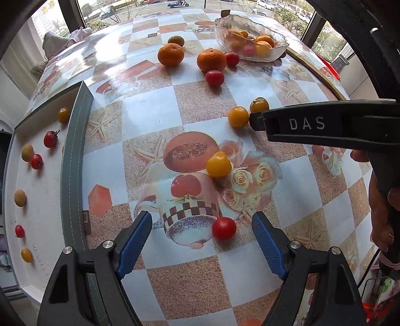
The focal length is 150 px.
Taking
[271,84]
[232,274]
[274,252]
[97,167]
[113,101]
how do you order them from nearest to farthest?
[274,252]
[232,274]
[97,167]
[113,101]
[271,84]

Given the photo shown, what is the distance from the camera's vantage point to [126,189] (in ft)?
0.432

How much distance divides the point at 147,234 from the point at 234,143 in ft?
0.371

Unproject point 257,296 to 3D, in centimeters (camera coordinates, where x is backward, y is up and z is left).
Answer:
(-10.6, -12.1, -5.4)

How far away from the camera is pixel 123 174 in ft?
0.443

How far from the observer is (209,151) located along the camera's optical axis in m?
0.145

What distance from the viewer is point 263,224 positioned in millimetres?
94

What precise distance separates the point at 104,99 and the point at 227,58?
177 mm

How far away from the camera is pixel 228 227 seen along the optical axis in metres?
0.111

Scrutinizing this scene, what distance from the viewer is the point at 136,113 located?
6.09 inches

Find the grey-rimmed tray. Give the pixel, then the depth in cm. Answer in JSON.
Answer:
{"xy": [72, 160], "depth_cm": 11.5}

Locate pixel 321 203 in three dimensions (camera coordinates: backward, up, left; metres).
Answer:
(-0.135, -0.036, -0.137)

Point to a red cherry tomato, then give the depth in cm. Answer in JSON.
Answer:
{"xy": [224, 228], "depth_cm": 11.1}

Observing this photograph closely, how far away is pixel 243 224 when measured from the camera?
12.8 centimetres

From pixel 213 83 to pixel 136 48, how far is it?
0.184 meters

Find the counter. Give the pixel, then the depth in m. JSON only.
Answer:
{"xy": [150, 115], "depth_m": 0.154}

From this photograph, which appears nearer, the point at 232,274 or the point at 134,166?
the point at 232,274

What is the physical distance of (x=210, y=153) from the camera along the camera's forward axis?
145 millimetres

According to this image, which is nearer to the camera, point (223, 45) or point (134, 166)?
point (134, 166)

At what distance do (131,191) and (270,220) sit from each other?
132 mm
